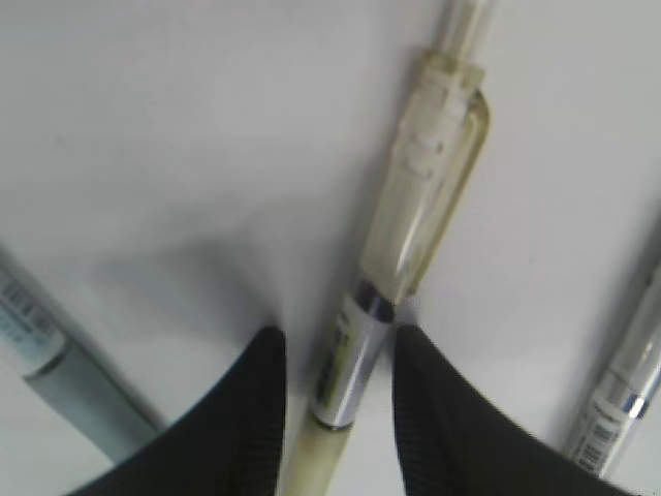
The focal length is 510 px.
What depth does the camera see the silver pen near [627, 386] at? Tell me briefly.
Somewhere near 4.6 inches.
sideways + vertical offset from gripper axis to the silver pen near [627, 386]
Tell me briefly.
Go 2.6 inches to the right and 0.1 inches down.
